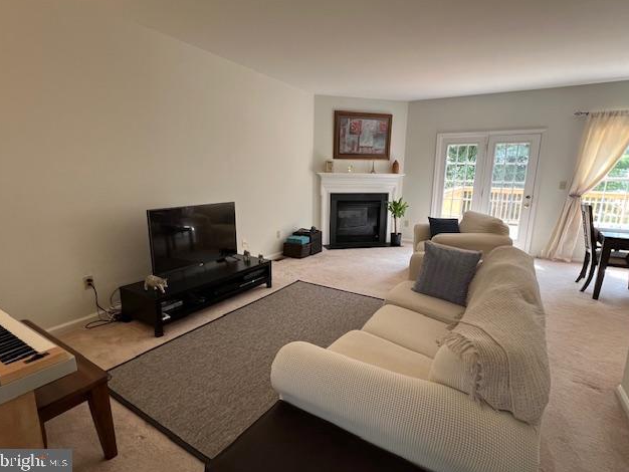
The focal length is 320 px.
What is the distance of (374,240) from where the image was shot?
5.94 meters

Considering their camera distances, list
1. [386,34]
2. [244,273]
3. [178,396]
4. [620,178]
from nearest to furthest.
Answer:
1. [178,396]
2. [386,34]
3. [244,273]
4. [620,178]

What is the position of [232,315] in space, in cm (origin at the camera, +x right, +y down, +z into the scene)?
(-75, 73, 298)

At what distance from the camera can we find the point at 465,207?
560 centimetres

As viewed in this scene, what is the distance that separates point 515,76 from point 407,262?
2.78 metres

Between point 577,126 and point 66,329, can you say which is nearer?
point 66,329

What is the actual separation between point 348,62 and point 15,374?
3797mm

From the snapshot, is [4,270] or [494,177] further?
[494,177]

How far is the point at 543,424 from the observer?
5.86ft

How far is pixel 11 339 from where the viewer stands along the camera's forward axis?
1176 mm

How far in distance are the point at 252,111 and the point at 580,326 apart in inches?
164

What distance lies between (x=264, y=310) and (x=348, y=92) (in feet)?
12.4

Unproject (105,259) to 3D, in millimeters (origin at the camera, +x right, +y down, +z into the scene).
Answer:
(-1816, 204, 2816)

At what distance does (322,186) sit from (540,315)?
448 cm

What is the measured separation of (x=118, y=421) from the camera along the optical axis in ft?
5.76

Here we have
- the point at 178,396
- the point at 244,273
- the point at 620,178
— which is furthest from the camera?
the point at 620,178

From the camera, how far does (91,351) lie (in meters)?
2.36

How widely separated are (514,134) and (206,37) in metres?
4.56

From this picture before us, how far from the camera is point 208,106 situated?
3546 millimetres

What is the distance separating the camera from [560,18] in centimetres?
251

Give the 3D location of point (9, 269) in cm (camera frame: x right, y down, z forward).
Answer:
(-214, 24, 228)

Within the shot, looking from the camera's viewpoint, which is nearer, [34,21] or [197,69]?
[34,21]

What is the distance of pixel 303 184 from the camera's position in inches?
210
